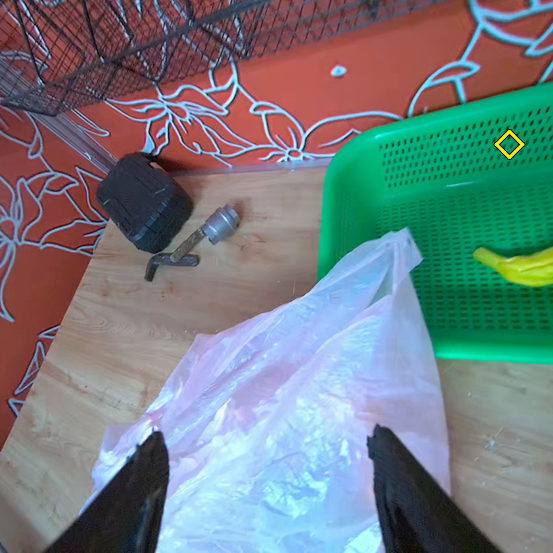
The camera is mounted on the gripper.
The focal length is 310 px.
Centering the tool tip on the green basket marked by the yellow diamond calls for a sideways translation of 28.2 centimetres to the right.
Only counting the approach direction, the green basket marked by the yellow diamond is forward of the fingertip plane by 31.7 centimetres.
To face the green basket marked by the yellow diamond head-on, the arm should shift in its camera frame up.
